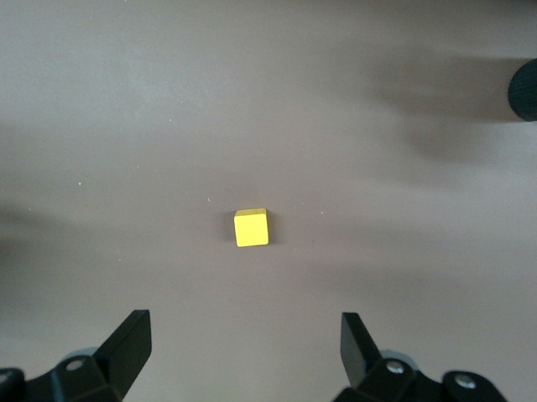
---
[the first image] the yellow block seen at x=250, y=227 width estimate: 2.1 in
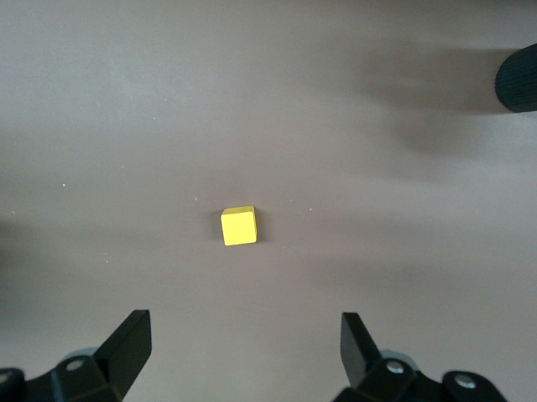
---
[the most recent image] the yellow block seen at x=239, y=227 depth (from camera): 19.7 in
